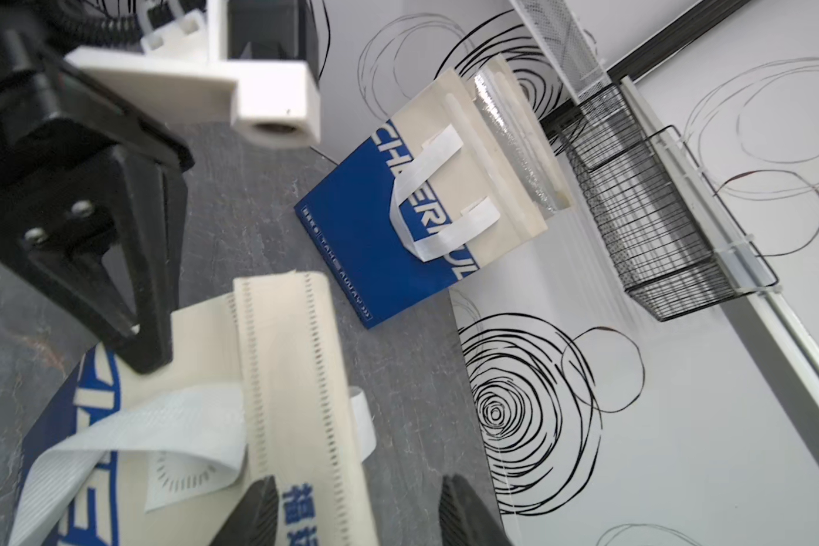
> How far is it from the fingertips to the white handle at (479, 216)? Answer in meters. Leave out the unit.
0.375
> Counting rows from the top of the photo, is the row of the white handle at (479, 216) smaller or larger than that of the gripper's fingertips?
smaller
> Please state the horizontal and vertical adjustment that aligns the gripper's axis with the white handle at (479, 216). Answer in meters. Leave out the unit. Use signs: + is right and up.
0.126, -0.056
